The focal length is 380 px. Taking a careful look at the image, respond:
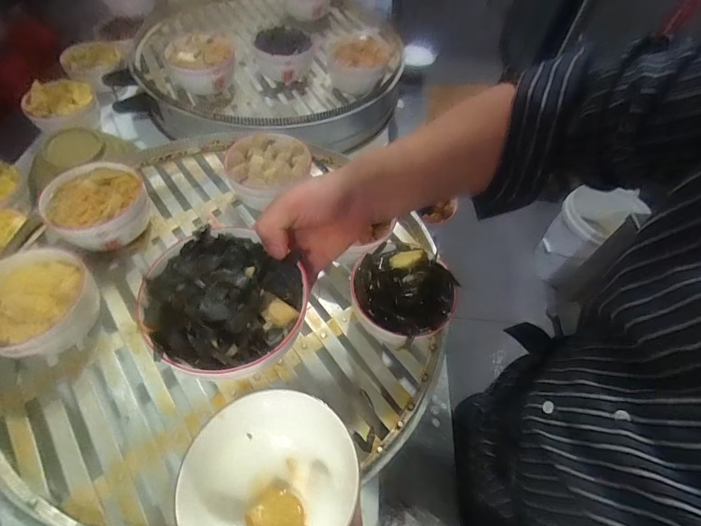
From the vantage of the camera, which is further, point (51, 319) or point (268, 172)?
point (268, 172)

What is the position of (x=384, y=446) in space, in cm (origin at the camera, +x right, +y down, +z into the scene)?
(3.8, 20.3, 41.3)

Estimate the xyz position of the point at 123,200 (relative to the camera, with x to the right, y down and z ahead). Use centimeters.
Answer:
(-31.0, -8.6, 51.9)

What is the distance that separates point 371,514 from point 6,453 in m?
0.410

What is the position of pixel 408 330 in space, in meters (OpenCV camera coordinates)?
(0.064, 0.075, 0.423)

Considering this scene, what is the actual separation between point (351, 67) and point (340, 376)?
60.3 cm

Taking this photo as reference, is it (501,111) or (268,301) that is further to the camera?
(501,111)

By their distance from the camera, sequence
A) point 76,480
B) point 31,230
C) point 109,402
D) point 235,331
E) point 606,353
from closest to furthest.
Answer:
1. point 235,331
2. point 606,353
3. point 76,480
4. point 109,402
5. point 31,230

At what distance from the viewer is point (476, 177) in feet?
1.202

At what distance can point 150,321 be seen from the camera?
27.9 cm

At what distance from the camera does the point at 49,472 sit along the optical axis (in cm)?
38.6

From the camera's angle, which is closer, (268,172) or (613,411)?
(613,411)

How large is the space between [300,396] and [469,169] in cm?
25.8

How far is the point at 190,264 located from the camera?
0.291m

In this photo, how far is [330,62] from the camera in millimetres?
786

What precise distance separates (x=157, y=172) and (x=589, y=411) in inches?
27.18

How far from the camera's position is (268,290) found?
30.4 cm

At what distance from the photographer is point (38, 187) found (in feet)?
2.208

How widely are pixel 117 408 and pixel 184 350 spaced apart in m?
0.238

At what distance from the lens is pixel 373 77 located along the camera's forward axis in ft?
2.578

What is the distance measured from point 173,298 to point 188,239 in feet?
0.206

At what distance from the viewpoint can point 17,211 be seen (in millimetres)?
609

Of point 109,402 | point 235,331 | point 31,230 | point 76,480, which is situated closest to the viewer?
point 235,331
